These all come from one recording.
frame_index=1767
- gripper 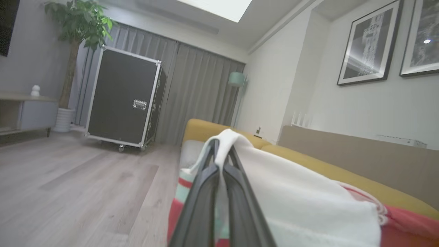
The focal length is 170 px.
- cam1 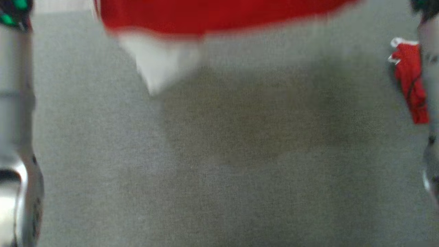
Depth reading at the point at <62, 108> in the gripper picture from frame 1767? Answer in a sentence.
Seen from the camera, the point at <62, 108> in the gripper picture from frame 1767 lies at a depth of 229 cm.
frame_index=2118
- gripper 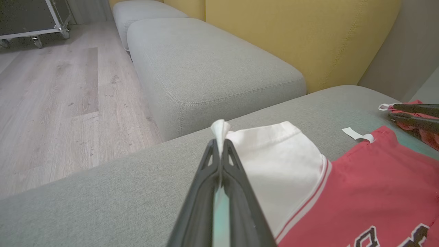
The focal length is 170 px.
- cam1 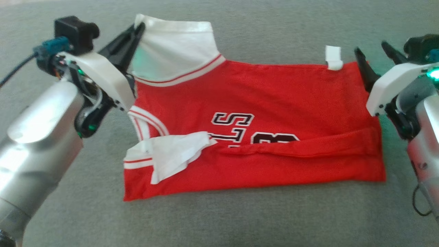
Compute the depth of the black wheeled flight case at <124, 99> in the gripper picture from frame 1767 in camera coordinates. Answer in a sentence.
The black wheeled flight case at <124, 99> in the gripper picture from frame 1767 lies at roughly 213 cm from the camera.
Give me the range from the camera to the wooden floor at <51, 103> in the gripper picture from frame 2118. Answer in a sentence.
Along the camera's viewing axis, the wooden floor at <51, 103> in the gripper picture from frame 2118 is 95 cm out.
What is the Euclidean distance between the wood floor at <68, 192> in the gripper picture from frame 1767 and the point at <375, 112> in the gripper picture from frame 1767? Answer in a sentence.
A straight line from the wood floor at <68, 192> in the gripper picture from frame 1767 to the point at <375, 112> in the gripper picture from frame 1767 would be 230 cm long.
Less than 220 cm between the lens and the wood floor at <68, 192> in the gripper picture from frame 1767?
Yes
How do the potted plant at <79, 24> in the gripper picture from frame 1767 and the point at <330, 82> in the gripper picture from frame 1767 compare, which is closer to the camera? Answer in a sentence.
Comparing how far the potted plant at <79, 24> in the gripper picture from frame 1767 and the point at <330, 82> in the gripper picture from frame 1767 are from the camera, the nearer is the point at <330, 82> in the gripper picture from frame 1767.
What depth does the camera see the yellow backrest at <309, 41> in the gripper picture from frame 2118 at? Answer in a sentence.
The z-distance from the camera to the yellow backrest at <309, 41> in the gripper picture from frame 2118 is 65 cm.
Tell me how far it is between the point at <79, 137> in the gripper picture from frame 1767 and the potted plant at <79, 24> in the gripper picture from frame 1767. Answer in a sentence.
The direct distance between the point at <79, 137> in the gripper picture from frame 1767 and the potted plant at <79, 24> in the gripper picture from frame 1767 works out to 157 cm.
